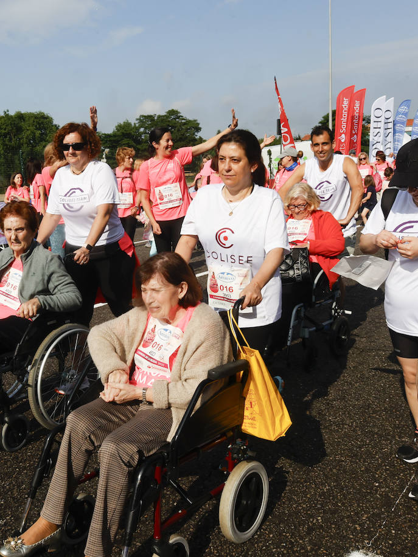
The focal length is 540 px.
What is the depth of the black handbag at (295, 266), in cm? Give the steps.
Edges: (295, 248), (295, 282)
True size ≈ 28.4 cm
Size in pixels = 282 - 248 = 34 px
Depth = focal length · true size / size in pixels = 540 · 28.4 / 34 = 451.1 cm
